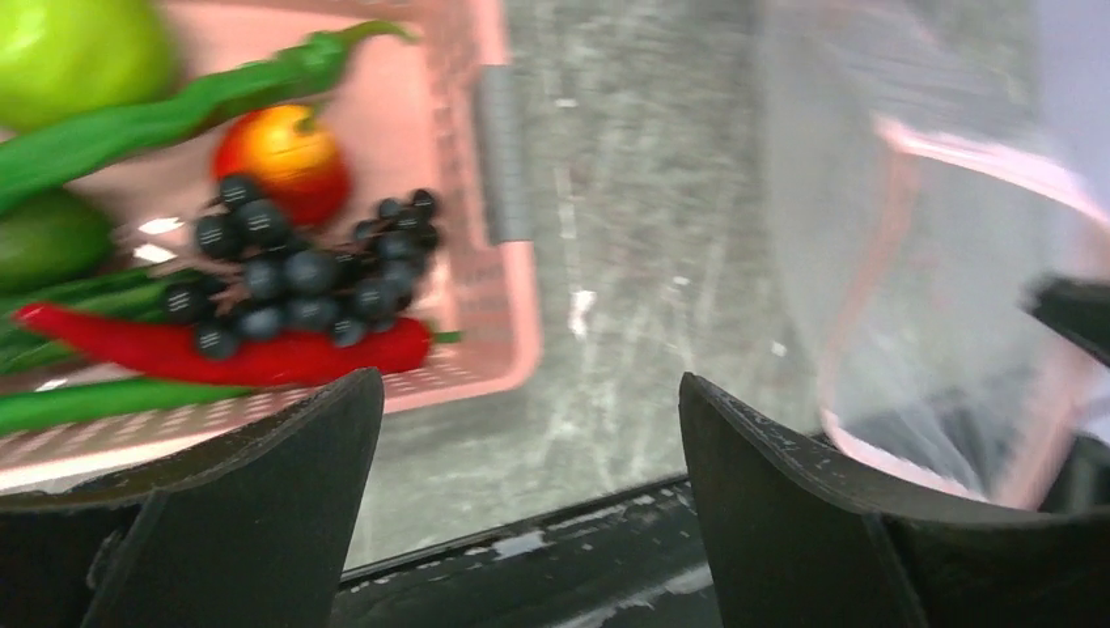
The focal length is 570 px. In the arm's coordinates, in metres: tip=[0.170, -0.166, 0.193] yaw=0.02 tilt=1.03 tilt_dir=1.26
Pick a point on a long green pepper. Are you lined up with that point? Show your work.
Long green pepper: at (59, 153)
Going straight down, the gripper lands at: (398, 367)
Error right in the picture: about -0.128 m
Error up in the picture: about 0.076 m
Picture right, in the arm's axes = (cos(yaw), sin(yaw)) = (cos(0.02), sin(0.02)) = (1.000, 0.020)
Picture up, in the arm's axes = (-sin(yaw), cos(yaw)) = (-0.020, 1.000)
Move = error right * picture right + error up * picture up = -0.128 * (1.000, 0.020) + 0.076 * (-0.020, 1.000) = (-0.130, 0.073) m
Goal = tip + move = (0.170, -0.166) + (-0.130, 0.073) = (0.040, -0.093) m
Length of the move = sqrt((-0.130)^2 + 0.073^2) = 0.149 m
Lined up (within 0.02 m)? 0.149 >= 0.02, so no
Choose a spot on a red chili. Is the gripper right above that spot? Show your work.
Red chili: at (295, 360)
Going straight down, the gripper lands at: (398, 367)
Error right in the picture: about -0.048 m
Error up in the picture: about 0.004 m
Picture right, in the arm's axes = (cos(yaw), sin(yaw)) = (cos(0.02), sin(0.02)) = (1.000, 0.020)
Picture up, in the arm's axes = (-sin(yaw), cos(yaw)) = (-0.020, 1.000)
Move = error right * picture right + error up * picture up = -0.048 * (1.000, 0.020) + 0.004 * (-0.020, 1.000) = (-0.048, 0.003) m
Goal = tip + move = (0.170, -0.166) + (-0.048, 0.003) = (0.122, -0.163) m
Length of the move = sqrt((-0.048)^2 + 0.003^2) = 0.048 m
Lined up (within 0.02 m)? 0.048 >= 0.02, so no
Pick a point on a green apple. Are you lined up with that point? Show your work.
Green apple: at (87, 49)
Going straight down, the gripper lands at: (398, 367)
Error right in the picture: about -0.122 m
Error up in the picture: about 0.113 m
Picture right, in the arm's axes = (cos(yaw), sin(yaw)) = (cos(0.02), sin(0.02)) = (1.000, 0.020)
Picture up, in the arm's axes = (-sin(yaw), cos(yaw)) = (-0.020, 1.000)
Move = error right * picture right + error up * picture up = -0.122 * (1.000, 0.020) + 0.113 * (-0.020, 1.000) = (-0.124, 0.111) m
Goal = tip + move = (0.170, -0.166) + (-0.124, 0.111) = (0.046, -0.055) m
Length of the move = sqrt((-0.124)^2 + 0.111^2) = 0.166 m
Lined up (within 0.02 m)? 0.166 >= 0.02, so no
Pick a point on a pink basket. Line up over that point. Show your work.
Pink basket: at (426, 107)
Going straight down, the gripper lands at: (398, 367)
Error right in the picture: about 0.016 m
Error up in the picture: about 0.144 m
Picture right, in the arm's axes = (cos(yaw), sin(yaw)) = (cos(0.02), sin(0.02)) = (1.000, 0.020)
Picture up, in the arm's axes = (-sin(yaw), cos(yaw)) = (-0.020, 1.000)
Move = error right * picture right + error up * picture up = 0.016 * (1.000, 0.020) + 0.144 * (-0.020, 1.000) = (0.013, 0.144) m
Goal = tip + move = (0.170, -0.166) + (0.013, 0.144) = (0.183, -0.022) m
Length of the move = sqrt(0.013^2 + 0.144^2) = 0.145 m
Lined up before moving (within 0.02 m)? 0.145 >= 0.02, so no
